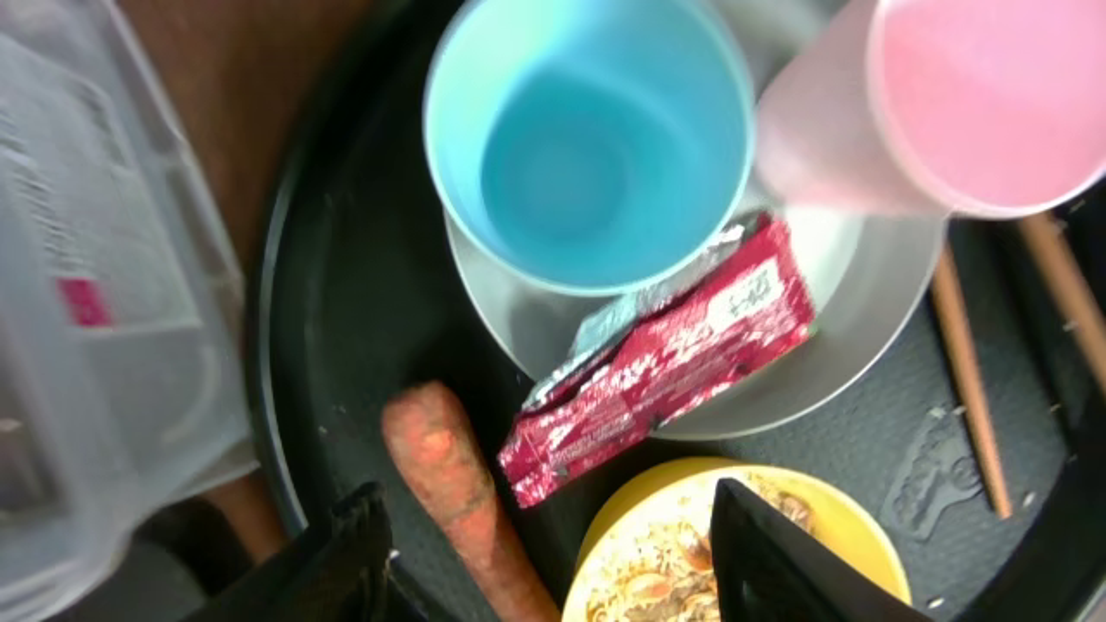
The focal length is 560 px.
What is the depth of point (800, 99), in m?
0.165
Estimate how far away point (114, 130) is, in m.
0.180
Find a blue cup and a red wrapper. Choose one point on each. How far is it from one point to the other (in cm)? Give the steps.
Blue cup: at (590, 111), depth: about 20.0 cm
Red wrapper: at (628, 406), depth: about 19.0 cm
Gap in the image plane: about 10.4 cm
Depth gap = 20.0 - 19.0 = 1.0 cm
Distance = sqrt(gap in the image plane^2 + depth gap^2) = sqrt(10.4^2 + 1.0^2) = 10.4 cm
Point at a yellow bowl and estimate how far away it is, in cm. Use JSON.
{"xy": [851, 534], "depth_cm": 19.6}
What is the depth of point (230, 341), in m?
0.207
